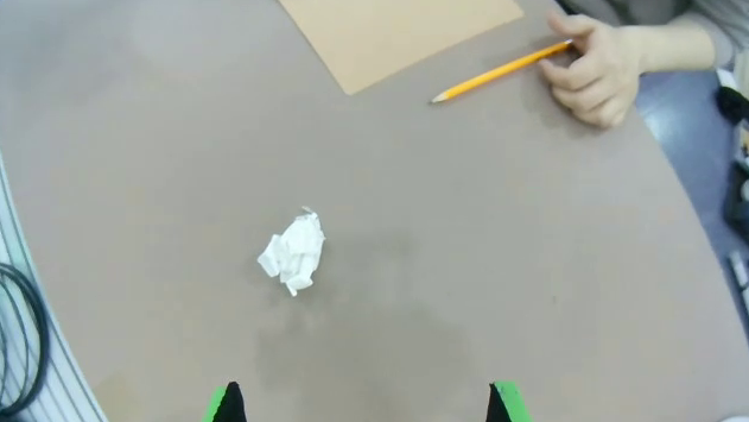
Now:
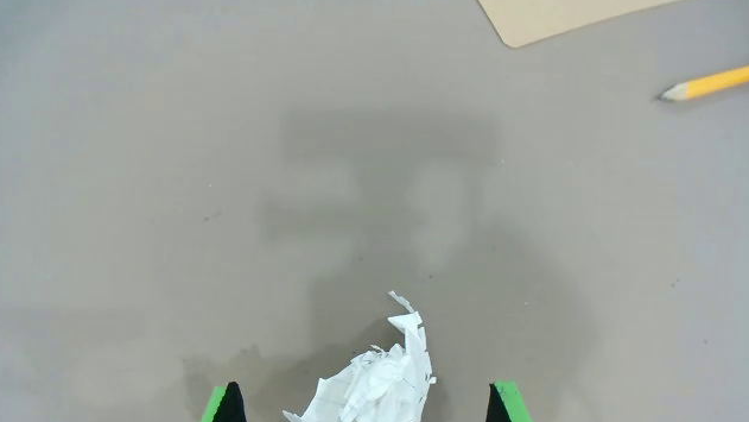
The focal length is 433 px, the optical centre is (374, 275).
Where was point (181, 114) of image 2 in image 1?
[205, 141]
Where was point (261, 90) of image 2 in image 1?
[241, 129]
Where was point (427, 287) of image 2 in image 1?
[319, 202]
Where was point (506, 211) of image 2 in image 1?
[351, 165]
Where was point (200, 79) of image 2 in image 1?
[213, 125]
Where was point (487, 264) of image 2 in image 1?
[345, 189]
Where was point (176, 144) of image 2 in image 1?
[203, 154]
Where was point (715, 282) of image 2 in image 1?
[482, 186]
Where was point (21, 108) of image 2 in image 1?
[112, 142]
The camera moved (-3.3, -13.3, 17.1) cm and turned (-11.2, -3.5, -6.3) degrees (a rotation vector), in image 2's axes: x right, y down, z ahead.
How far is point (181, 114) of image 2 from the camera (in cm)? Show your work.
In image 1: (205, 141)
Lens distortion: too large to triangulate
Depth ≈ 15.0 cm
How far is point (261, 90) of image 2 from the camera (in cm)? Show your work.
In image 1: (241, 129)
Lens distortion: too large to triangulate
Depth ≈ 14.8 cm
